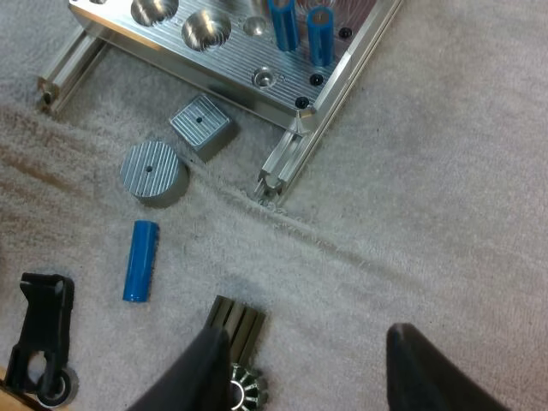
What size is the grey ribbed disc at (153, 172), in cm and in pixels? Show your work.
Actual size ~ 5.4 cm
Edge pixels: (130, 149), (178, 197)
Apparent size = sqrt((178 - 130)**2 + (197 - 149)**2) = 68 px
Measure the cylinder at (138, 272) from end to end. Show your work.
Actual size ~ 6.4 cm
Edge pixels: (134, 301), (147, 221)
Apparent size = sqrt((147 - 134)**2 + (301 - 221)**2) = 81 px
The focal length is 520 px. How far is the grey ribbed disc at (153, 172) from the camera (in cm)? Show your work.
Distance from the camera = focal length * actual size / apparent size = 520 * 5.4 / 68 = 41.3 cm
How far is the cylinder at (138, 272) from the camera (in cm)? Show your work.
Distance from the camera = focal length * actual size / apparent size = 520 * 6.4 / 81 = 41.1 cm
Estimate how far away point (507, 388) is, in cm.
36.8
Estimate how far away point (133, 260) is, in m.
0.411
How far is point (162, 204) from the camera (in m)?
0.430
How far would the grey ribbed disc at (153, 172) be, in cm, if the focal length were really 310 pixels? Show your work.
Distance from the camera = focal length * actual size / apparent size = 310 * 5.4 / 68 = 24.6 cm
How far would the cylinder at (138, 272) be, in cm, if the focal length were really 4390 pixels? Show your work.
Distance from the camera = focal length * actual size / apparent size = 4390 * 6.4 / 81 = 346.9 cm
